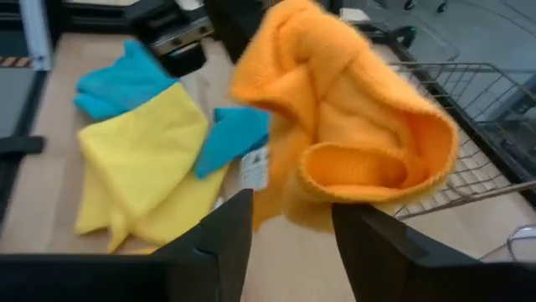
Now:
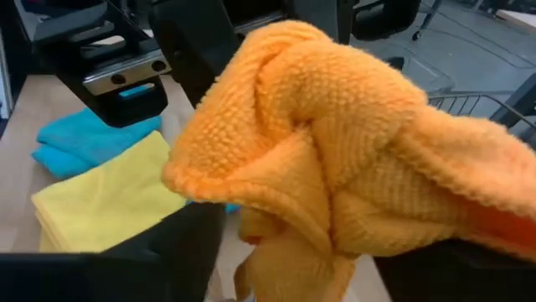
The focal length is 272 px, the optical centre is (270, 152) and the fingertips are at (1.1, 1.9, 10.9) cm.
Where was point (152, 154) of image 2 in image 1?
[174, 101]
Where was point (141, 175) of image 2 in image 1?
[164, 119]
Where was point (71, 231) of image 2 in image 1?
[110, 162]
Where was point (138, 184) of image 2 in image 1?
[162, 127]
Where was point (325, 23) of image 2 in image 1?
out of view
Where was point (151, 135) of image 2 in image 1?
[172, 87]
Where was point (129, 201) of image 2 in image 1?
[154, 141]
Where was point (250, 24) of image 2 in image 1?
out of view
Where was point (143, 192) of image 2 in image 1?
[166, 133]
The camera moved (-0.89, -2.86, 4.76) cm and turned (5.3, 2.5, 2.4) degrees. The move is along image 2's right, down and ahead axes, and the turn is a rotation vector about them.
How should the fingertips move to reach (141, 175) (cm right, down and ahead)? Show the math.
Match in image 1: (164, 119)
Lens distortion: small
With the camera's turn undone = (164, 119) rotated by (-5.3, -2.5, -2.4) degrees = (150, 149)
Disparity in y = 149 - 175 = -26 px
Pixels from centre = 149 - 152 = -3 px
Depth = (focal length * move down - pixels from centre * move ahead) / disparity = (272 * (-2.86) - (-3) * 4.76) / (-26) = (-777.92 - (-14.28)) / (-26) = -763.64 / (-26) = 29.4 cm
Right of the camera ~ -14.1 cm
Down from the camera ~ 2.5 cm
Offset = (right, down, depth) - fingertips = (-14.1, 2.5, 29.4) - (1.1, 1.9, 10.9) = (-15.2, 0.6, 18.5) cm
Is that point where the fingertips would close? no
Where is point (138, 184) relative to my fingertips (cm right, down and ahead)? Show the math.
Match in image 1: (162, 127)
Lens distortion: small
With the camera's turn undone = (162, 127) rotated by (-5.3, -2.5, -2.4) degrees = (148, 157)
Disparity in y = 157 - 184 = -27 px
Pixels from centre = 157 - 152 = 5 px
Depth = (focal length * move down - pixels from centre * move ahead) / disparity = (272 * (-2.86) - 5 * 4.76) / (-27) = (-777.92 - 23.8) / (-27) = -801.72 / (-27) = 29.7 cm
Right of the camera = (x - centre x) * depth / focal length = (138 - 270) * 29.7 / 272 = -14.4 cm
Down from the camera = (y - centre y) * depth / focal length = (184 - 152) * 29.7 / 272 = 3.5 cm
Offset = (right, down, depth) - fingertips = (-14.4, 3.5, 29.7) - (1.1, 1.9, 10.9) = (-15.5, 1.6, 18.8) cm
Is that point where the fingertips would close? no
